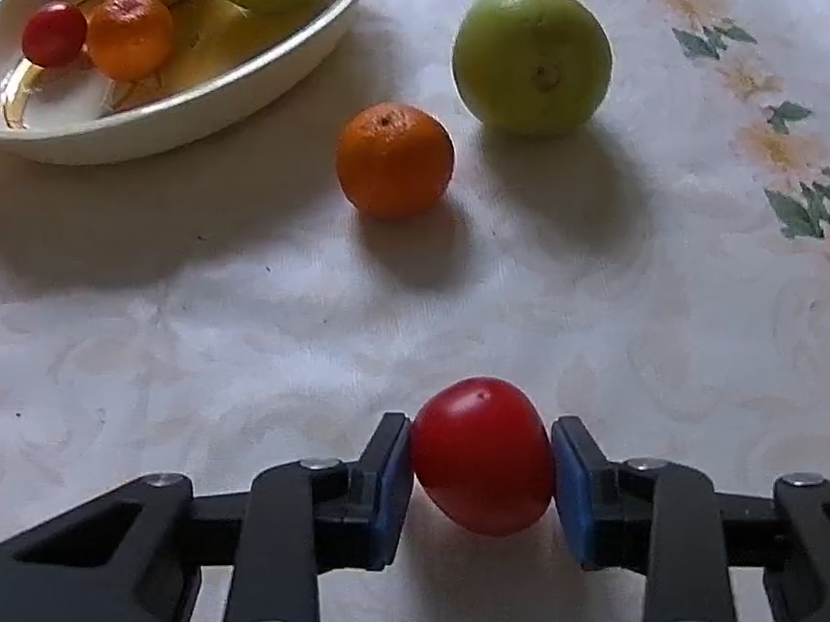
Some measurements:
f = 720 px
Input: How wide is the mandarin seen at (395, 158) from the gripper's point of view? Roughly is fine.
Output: That'd be about 4 centimetres.
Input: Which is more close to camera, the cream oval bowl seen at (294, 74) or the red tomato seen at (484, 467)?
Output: The red tomato is nearer.
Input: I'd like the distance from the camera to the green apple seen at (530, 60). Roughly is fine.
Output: Looks like 22 centimetres.
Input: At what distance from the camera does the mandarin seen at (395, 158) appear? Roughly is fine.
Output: The camera is 21 centimetres from the mandarin seen at (395, 158).
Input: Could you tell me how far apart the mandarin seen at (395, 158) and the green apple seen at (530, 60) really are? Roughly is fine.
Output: About 5 centimetres apart.
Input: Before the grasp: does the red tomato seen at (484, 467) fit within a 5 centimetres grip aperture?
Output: yes
